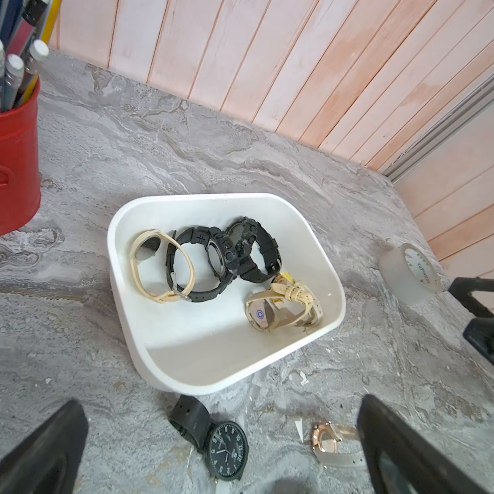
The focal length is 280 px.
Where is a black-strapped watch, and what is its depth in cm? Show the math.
Location: (218, 439)
Edges: (196, 449), (230, 421)
Size in pixels = √((230 - 196)² + (449 - 421)²) = 44 px
Physical size ≈ 3.5 cm
Distance from the camera = focal length × physical size / size in pixels = 280 × 3.5 / 44 = 22.3 cm
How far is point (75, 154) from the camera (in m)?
0.314
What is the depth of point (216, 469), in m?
0.221
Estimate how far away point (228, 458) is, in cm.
23.0
